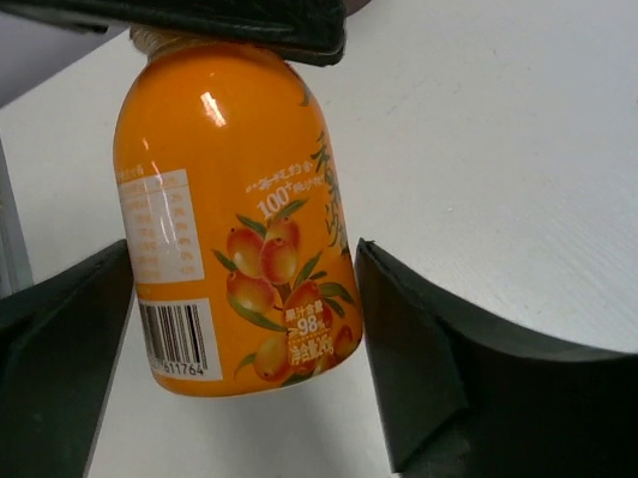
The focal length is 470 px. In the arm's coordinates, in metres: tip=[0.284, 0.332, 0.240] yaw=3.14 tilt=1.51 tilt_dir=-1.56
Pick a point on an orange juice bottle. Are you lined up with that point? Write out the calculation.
Orange juice bottle: pixel (226, 175)
Going straight down, the gripper lands at: (245, 252)
Offset right in the picture: about 0.010 m, after correcting for the viewing angle (in raw pixels, the point is left of the landing spot)
Offset up in the picture: about -0.004 m
Picture right, in the arm's axes = (cos(yaw), sin(yaw)) = (cos(3.14), sin(3.14)) = (-1.000, 0.002)
Picture up, in the arm's axes = (-sin(yaw), cos(yaw)) = (-0.002, -1.000)
Move = offset right * picture right + offset up * picture up = 0.010 * (-1.000, 0.002) + (-0.004) * (-0.002, -1.000) = (-0.010, 0.004) m
Goal = tip + move = (0.284, 0.332) + (-0.010, 0.004) = (0.274, 0.336) m
Distance to move = sqrt((-0.010)^2 + 0.004^2) = 0.011 m
Lined up (within 0.02 m)? 0.011 < 0.02, so yes
